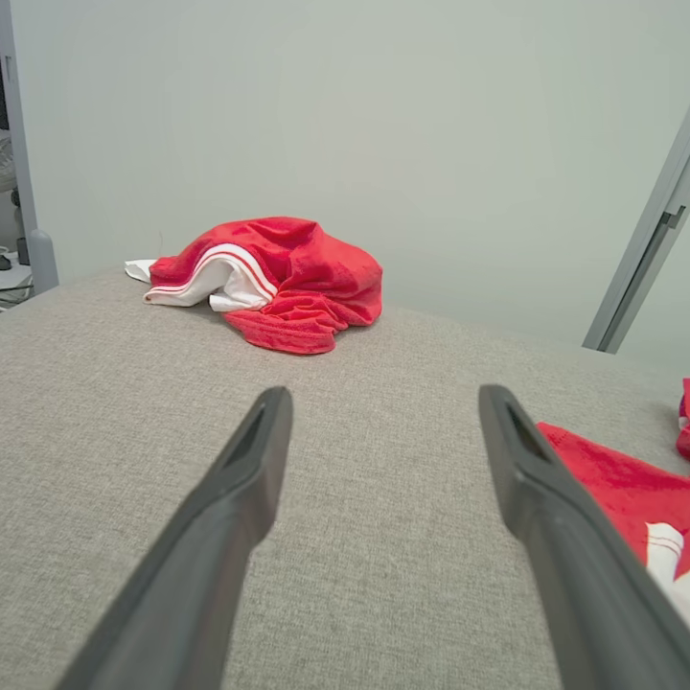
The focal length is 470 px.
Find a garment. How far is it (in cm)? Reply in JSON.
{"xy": [287, 281], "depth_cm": 38.4}
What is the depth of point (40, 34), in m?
0.663
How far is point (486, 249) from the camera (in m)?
0.762
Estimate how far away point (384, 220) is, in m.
0.756
